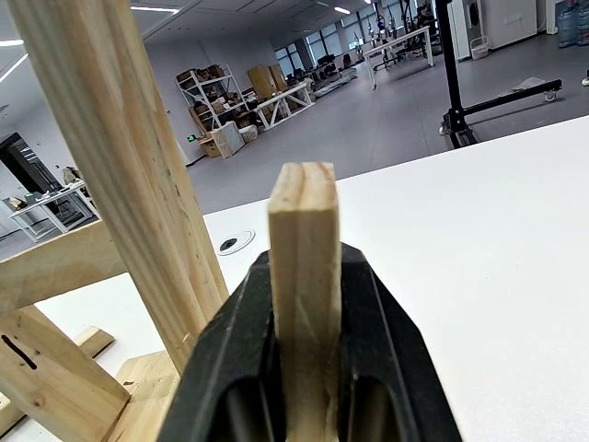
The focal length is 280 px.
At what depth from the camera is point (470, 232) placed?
24.1 centimetres

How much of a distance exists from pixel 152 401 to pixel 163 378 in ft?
0.056

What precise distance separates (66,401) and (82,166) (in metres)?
0.155

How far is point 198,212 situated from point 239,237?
29.5 cm

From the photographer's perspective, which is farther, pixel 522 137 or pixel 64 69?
pixel 522 137

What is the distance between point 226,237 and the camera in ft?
1.428

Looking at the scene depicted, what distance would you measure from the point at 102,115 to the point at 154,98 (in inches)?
1.00

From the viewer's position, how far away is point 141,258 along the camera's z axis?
3.97 inches

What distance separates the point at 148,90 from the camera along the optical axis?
0.328ft

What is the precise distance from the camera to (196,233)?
12.2cm

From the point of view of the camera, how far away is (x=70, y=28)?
0.241 feet

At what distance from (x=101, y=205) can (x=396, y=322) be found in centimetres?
9.7

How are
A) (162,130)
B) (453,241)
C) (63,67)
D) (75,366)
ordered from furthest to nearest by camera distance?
(453,241) > (75,366) > (162,130) > (63,67)

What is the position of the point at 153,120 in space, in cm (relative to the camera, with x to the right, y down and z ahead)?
(-5.5, -4.1, 10.1)

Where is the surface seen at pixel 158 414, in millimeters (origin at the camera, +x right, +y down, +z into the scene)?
(-91, 112, 173)

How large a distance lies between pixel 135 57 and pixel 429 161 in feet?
1.176

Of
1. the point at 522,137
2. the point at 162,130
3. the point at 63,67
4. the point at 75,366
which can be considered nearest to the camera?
the point at 63,67

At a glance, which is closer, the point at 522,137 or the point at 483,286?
the point at 483,286

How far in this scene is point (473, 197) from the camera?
0.917ft

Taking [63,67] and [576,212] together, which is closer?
[63,67]

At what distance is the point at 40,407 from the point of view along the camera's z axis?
5.85 inches

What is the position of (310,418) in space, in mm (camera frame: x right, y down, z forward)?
(1, 44, 67)

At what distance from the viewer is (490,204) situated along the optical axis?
10.29 inches
